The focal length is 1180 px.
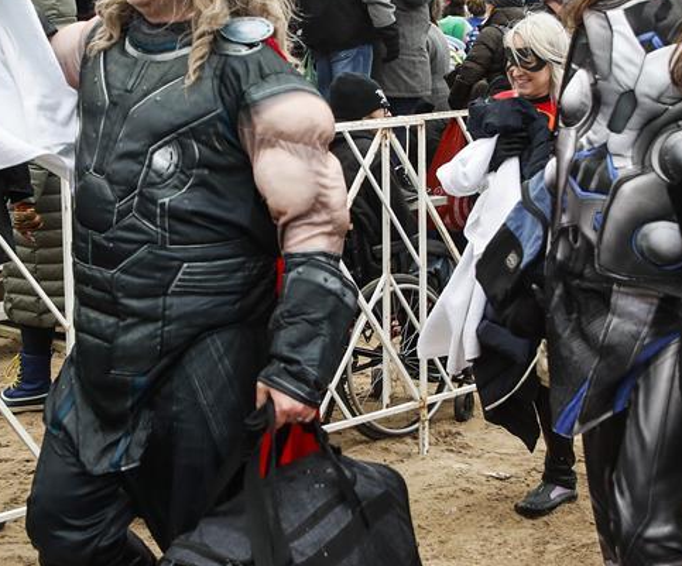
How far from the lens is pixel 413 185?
18.3 ft

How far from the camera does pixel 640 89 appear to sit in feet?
8.22

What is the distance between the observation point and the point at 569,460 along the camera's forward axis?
4.63 meters

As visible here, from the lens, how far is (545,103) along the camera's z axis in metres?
4.36

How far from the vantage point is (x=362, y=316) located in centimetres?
523

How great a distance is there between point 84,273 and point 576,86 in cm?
118

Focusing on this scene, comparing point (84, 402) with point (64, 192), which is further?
point (64, 192)

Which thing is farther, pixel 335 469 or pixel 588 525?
pixel 588 525

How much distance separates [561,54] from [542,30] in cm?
11

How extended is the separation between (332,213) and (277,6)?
0.55 metres

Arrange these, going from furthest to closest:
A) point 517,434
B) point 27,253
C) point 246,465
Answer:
point 27,253 → point 517,434 → point 246,465

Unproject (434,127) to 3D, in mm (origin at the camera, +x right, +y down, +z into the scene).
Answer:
(537, -898, 6771)

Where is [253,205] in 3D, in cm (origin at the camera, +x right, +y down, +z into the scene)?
(-19, -17, 262)

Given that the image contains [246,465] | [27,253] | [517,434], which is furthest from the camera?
[27,253]

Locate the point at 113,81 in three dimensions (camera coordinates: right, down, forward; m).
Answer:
(-0.50, -0.45, 2.66)

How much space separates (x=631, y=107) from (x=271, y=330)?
0.92 meters

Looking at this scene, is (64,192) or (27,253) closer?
(64,192)

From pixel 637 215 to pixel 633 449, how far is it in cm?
52

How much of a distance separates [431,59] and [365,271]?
219 centimetres

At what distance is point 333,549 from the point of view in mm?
2450

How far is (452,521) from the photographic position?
452 cm

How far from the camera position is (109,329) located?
104 inches

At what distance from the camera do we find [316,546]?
2433mm
